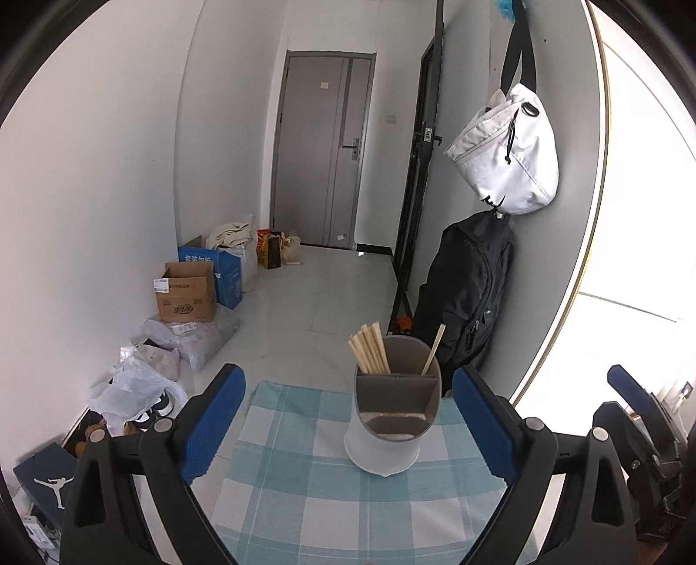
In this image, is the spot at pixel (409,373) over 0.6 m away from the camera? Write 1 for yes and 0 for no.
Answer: 0
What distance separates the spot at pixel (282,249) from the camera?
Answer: The camera sees the spot at pixel (282,249) at a depth of 2.05 m.
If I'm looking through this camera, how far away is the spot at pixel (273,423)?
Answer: The camera is separated from the spot at pixel (273,423) by 0.39 m.
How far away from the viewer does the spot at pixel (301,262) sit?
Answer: The spot at pixel (301,262) is at a depth of 2.19 m.
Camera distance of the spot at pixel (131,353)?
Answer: The distance between the lens and the spot at pixel (131,353) is 0.76 m.
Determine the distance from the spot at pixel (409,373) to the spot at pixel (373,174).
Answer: Measured in 3D, the distance from the spot at pixel (409,373) to the spot at pixel (373,174) is 2.33 m.
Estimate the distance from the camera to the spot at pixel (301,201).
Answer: The scene depth at the spot at pixel (301,201) is 2.47 m.
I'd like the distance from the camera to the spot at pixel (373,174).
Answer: The distance from the camera to the spot at pixel (373,174) is 2.31 m.
